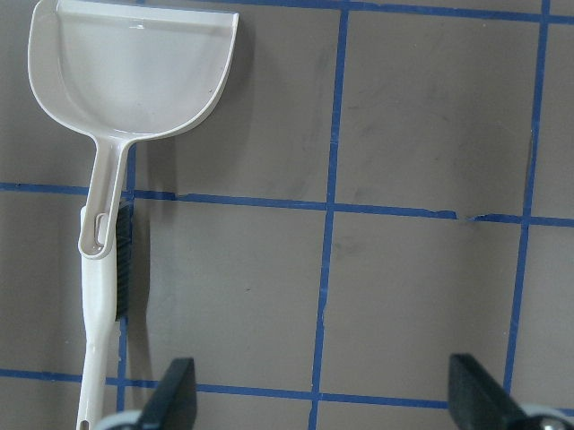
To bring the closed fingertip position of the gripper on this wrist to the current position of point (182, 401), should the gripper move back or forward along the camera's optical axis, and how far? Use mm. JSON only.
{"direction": "back", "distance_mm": 32}

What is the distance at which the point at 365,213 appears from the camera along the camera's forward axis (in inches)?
19.78

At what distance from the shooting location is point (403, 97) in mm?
492

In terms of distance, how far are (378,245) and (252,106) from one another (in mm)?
228

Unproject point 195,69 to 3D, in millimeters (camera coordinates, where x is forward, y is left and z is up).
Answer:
(493, 116, 170)

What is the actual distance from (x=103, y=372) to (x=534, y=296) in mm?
514

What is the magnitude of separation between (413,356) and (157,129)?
419 millimetres

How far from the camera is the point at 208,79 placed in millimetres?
494

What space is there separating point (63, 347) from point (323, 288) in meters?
0.34

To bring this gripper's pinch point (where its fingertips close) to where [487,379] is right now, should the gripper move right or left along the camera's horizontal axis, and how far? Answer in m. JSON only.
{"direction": "right", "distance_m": 0.048}

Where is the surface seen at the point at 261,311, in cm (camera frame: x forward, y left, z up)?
(51.2, 3.8, -12.3)

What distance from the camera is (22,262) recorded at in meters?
0.51

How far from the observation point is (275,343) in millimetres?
515

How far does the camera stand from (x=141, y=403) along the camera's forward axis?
52.2 cm

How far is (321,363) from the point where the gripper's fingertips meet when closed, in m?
0.38

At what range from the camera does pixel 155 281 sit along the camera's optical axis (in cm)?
51.2

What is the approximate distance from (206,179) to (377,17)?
279 mm

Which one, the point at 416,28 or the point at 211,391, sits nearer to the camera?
the point at 416,28

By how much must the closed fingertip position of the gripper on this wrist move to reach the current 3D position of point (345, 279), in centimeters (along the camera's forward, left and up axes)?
(34.8, -5.5, -2.2)

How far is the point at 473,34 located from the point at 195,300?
462 mm

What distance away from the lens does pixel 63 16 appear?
1.614 feet

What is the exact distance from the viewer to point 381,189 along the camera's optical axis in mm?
500

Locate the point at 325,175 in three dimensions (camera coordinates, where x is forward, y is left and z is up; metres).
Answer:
(0.500, -0.040, 0.045)
